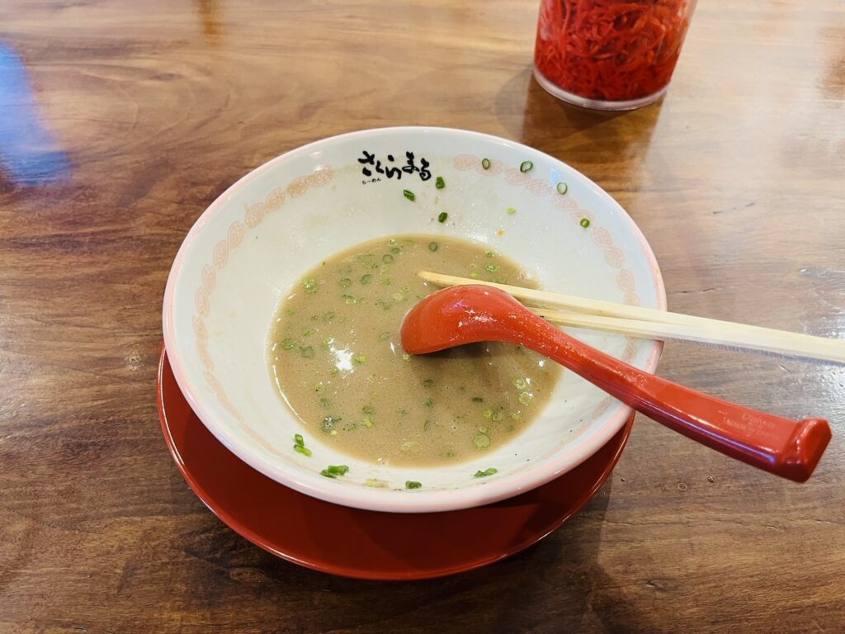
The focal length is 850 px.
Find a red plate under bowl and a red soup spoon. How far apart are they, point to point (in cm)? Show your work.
Red plate under bowl: at (366, 529), depth ~ 32.4 cm
Red soup spoon: at (618, 380), depth ~ 32.1 cm
Difference across the image ~ 11.0 cm
Depth difference = 32.4 - 32.1 = 0.3 cm
Total distance = sqrt(difference across the image**2 + depth difference**2) = sqrt(11.0**2 + 0.3**2) = 11.0 cm
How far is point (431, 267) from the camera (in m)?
0.458
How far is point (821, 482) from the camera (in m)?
0.365
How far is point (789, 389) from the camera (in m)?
0.403
